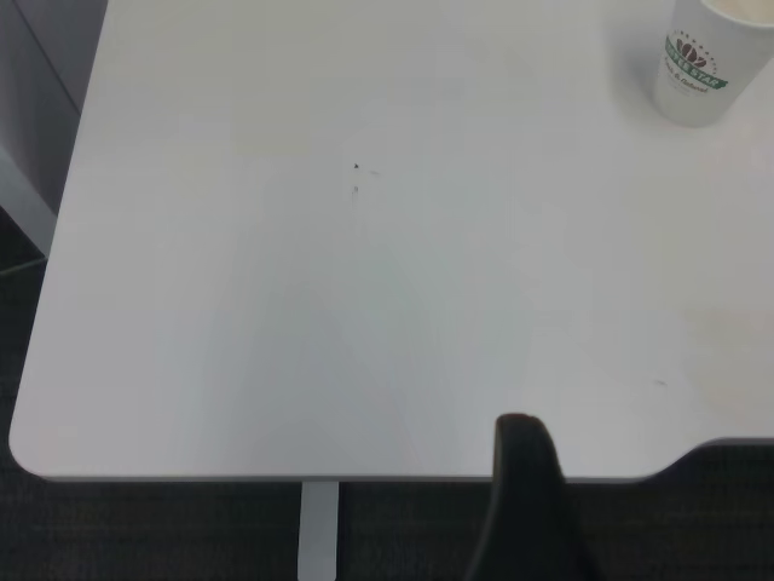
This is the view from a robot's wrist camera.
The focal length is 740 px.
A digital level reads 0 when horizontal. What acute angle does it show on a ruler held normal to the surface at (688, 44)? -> 0°.
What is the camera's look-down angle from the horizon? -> 64°.
